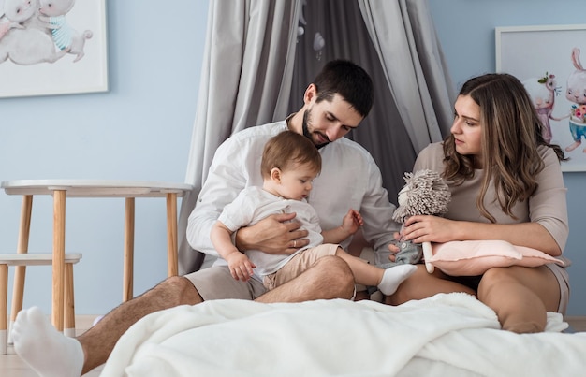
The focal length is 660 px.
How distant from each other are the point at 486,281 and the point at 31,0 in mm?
2400

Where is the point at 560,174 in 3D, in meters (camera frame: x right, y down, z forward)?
(0.82, -0.04, 2.05)

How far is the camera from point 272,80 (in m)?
2.41

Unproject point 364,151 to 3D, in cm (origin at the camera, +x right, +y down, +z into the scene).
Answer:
(26, -14, 241)

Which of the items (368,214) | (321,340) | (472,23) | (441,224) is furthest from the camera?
(472,23)

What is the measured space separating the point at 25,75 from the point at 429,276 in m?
2.11

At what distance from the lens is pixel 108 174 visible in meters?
3.04

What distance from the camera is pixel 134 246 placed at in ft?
9.82

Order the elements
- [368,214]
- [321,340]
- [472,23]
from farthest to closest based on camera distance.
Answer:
1. [472,23]
2. [368,214]
3. [321,340]

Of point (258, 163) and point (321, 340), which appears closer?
point (321, 340)

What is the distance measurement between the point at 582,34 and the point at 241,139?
1.51 meters

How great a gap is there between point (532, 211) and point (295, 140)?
2.48 feet

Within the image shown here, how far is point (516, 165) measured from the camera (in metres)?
2.04

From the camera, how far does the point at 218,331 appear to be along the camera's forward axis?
1.29 metres

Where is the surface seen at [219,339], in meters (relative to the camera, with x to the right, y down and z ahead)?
(-0.14, 0.29, 1.27)

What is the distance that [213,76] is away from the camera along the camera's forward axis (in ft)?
7.87

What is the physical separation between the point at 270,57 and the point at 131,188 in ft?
2.22

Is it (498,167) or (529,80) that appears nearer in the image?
(498,167)

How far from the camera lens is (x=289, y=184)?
2.01 meters

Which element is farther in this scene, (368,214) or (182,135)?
(182,135)

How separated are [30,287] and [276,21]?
5.58ft

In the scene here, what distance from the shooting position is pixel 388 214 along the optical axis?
2.33 meters

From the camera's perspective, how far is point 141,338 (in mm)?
1317
